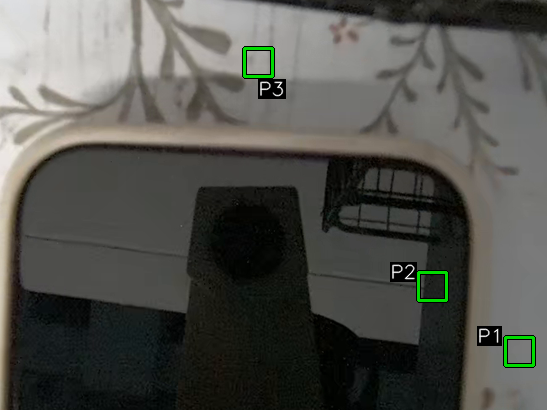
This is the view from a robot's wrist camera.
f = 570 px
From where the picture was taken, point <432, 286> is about 81mm away.
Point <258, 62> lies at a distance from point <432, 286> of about 43mm.
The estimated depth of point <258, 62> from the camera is 95mm.
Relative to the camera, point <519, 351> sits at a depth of 99mm.
